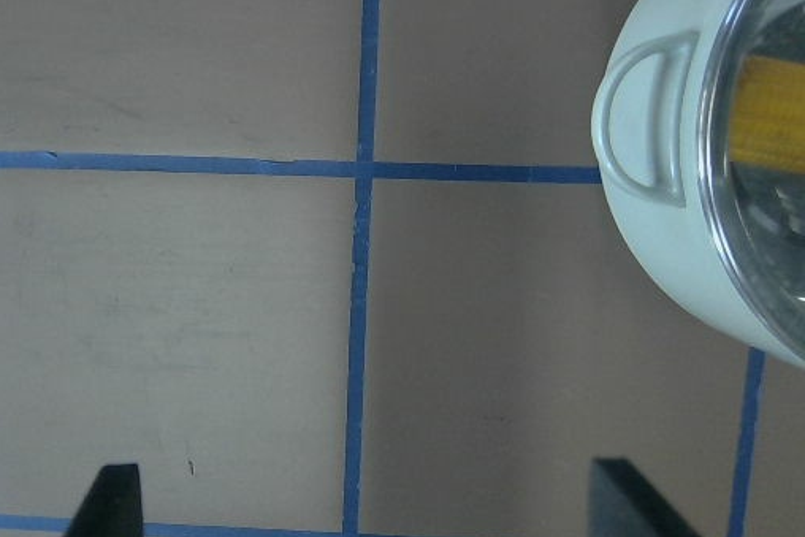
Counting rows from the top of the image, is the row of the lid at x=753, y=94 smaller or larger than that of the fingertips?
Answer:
Smaller
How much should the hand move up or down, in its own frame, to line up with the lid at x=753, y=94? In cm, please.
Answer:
9.4 centimeters up
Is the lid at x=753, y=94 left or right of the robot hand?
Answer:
Right
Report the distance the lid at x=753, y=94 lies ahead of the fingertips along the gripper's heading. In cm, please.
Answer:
18.5 centimeters
